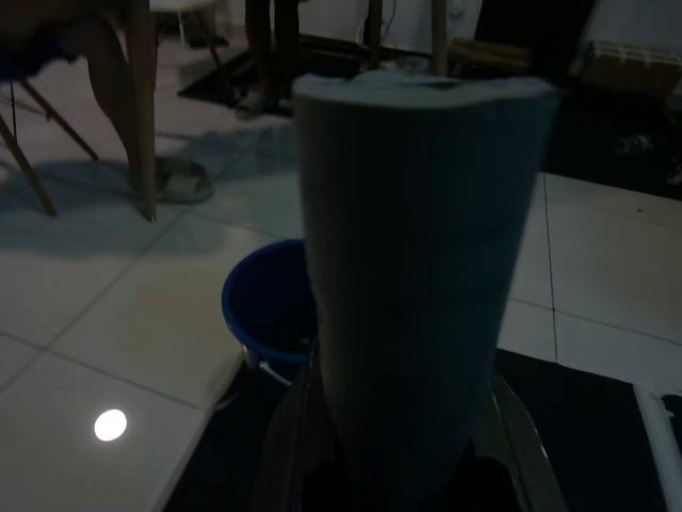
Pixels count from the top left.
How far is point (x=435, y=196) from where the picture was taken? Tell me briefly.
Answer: Point (x=435, y=196) has a depth from the camera of 2.1 inches.
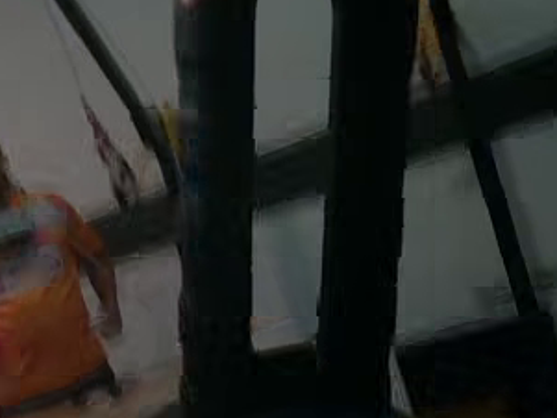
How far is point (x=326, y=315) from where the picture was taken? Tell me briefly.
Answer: Point (x=326, y=315) has a depth from the camera of 2.9 inches.
